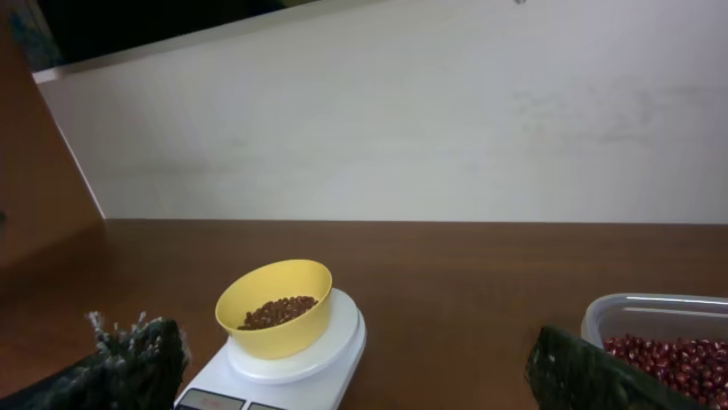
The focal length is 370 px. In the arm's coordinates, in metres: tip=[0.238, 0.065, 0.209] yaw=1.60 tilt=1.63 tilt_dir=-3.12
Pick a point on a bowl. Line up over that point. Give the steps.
Bowl: pixel (289, 278)
Going straight down, the gripper lands: below the image
Offset right in the image ~ -0.111 m
Offset up in the image ~ 0.293 m
Image right, in the arm's axes = (cos(yaw), sin(yaw)) = (cos(1.60), sin(1.60)) = (-0.029, 1.000)
Image up, in the arm's axes = (-sin(yaw), cos(yaw)) = (-1.000, -0.029)
Move = offset right * image right + offset up * image up = -0.111 * (-0.029, 1.000) + 0.293 * (-1.000, -0.029) = (-0.290, -0.119) m
Goal = tip + move = (0.238, 0.065) + (-0.290, -0.119) = (-0.052, -0.054) m
Length of the move = sqrt((-0.290)**2 + (-0.119)**2) = 0.313 m
Lined up already (within 0.02 m)? 0.313 >= 0.02, so no
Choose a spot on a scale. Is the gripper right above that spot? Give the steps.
Scale: pixel (299, 382)
Going straight down, the gripper lands: below the image
Offset right in the image ~ -0.092 m
Offset up in the image ~ 0.181 m
Image right, in the arm's axes = (cos(yaw), sin(yaw)) = (cos(1.60), sin(1.60)) = (-0.029, 1.000)
Image up, in the arm's axes = (-sin(yaw), cos(yaw)) = (-1.000, -0.029)
Move = offset right * image right + offset up * image up = -0.092 * (-0.029, 1.000) + 0.181 * (-1.000, -0.029) = (-0.178, -0.097) m
Goal = tip + move = (0.238, 0.065) + (-0.178, -0.097) = (0.060, -0.032) m
Length of the move = sqrt((-0.178)**2 + (-0.097)**2) = 0.203 m
Lined up (within 0.02 m)? 0.203 >= 0.02, so no
